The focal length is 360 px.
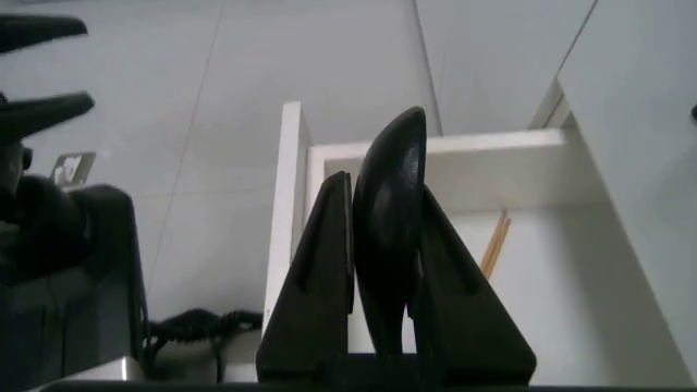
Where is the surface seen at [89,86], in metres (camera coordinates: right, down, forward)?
(-0.979, -0.406, 1.361)

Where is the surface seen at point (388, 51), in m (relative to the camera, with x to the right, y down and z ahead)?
(0.141, -0.474, 1.199)

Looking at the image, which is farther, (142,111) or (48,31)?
(142,111)

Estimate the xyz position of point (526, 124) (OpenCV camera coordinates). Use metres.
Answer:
(0.198, -0.075, 0.391)

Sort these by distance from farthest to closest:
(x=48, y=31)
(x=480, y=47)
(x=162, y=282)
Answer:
1. (x=162, y=282)
2. (x=480, y=47)
3. (x=48, y=31)

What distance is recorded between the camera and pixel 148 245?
0.952 metres

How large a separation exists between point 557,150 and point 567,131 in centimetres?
2.0

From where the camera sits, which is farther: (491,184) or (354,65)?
(354,65)

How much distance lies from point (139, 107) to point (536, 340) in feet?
4.420

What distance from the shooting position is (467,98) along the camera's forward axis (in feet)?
2.002

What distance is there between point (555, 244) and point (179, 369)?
0.571 meters

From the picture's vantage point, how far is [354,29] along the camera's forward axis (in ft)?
4.227

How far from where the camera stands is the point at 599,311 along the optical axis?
39.4 cm

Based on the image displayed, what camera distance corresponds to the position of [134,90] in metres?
1.300

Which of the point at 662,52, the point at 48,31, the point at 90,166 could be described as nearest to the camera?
the point at 662,52

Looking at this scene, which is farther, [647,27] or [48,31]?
[48,31]

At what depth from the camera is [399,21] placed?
1.275 m

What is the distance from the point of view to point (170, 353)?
1.865 feet

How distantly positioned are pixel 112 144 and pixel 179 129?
0.759ft

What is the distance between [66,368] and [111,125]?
3.636 feet

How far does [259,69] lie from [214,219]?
1.928 feet

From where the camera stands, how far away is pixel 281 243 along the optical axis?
285 mm

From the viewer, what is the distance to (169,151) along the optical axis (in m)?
1.113
